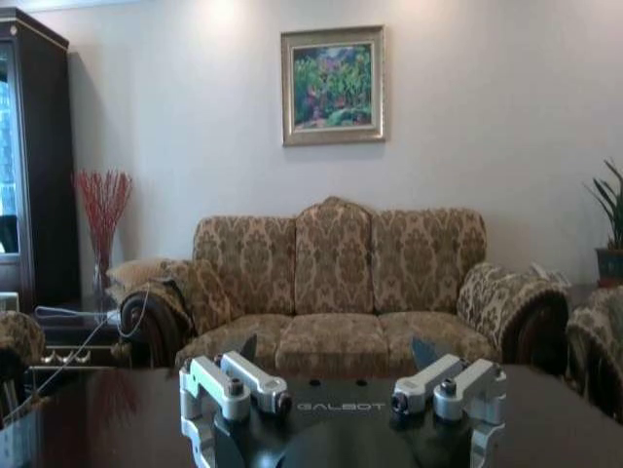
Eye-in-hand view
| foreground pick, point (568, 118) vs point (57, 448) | Point (57, 448). |
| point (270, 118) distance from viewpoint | 8.2 feet. |
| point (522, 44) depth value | 7.6 feet. |
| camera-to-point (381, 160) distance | 8.1 feet. |
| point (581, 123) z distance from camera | 7.6 feet. |
